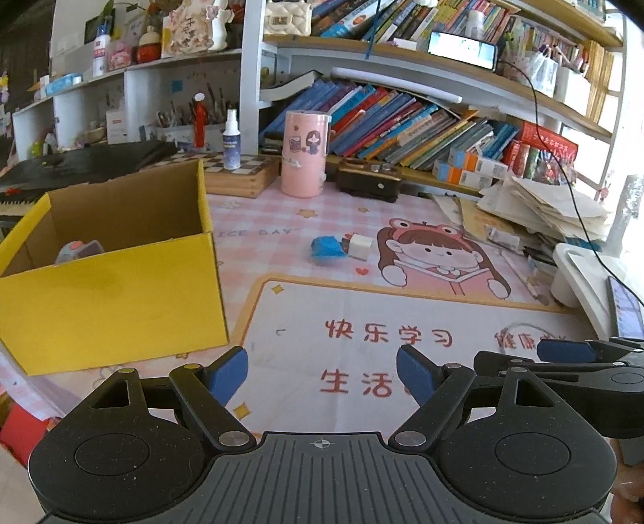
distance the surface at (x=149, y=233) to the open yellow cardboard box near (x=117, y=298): 213 millimeters.
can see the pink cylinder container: True.
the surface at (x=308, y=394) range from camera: 235 millimeters.
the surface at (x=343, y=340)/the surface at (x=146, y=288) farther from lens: The surface at (x=343, y=340).
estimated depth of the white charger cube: 393 millimeters.
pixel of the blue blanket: No blue blanket in this image.
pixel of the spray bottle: (x=232, y=141)
